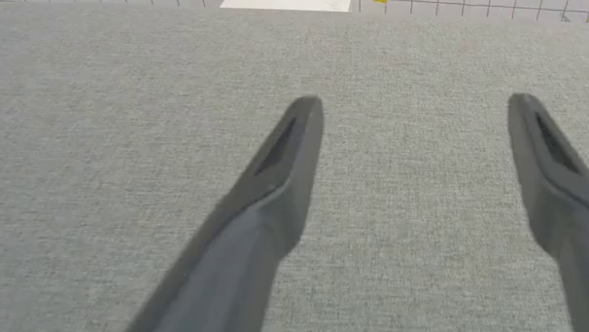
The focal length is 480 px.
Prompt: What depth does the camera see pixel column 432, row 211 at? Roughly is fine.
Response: 8 inches

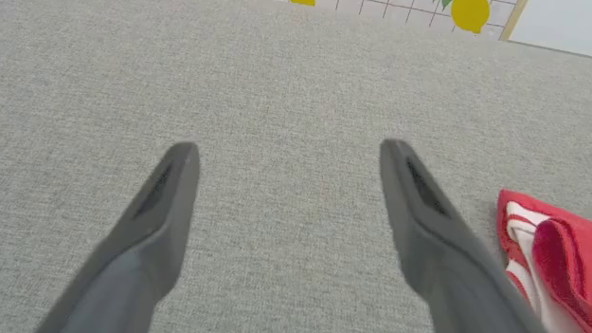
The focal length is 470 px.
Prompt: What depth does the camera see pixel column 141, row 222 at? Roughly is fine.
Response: 3 inches

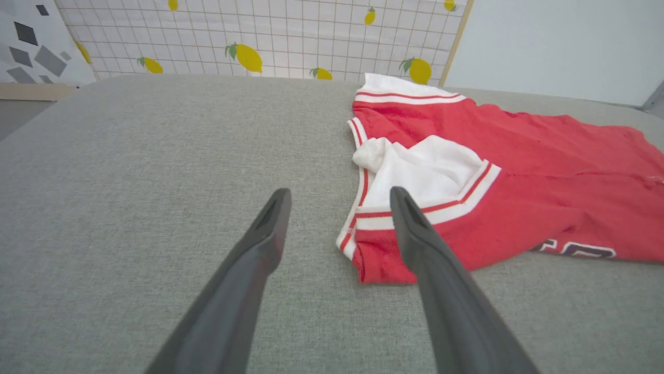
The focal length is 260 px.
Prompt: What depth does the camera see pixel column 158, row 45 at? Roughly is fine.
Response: 32 inches

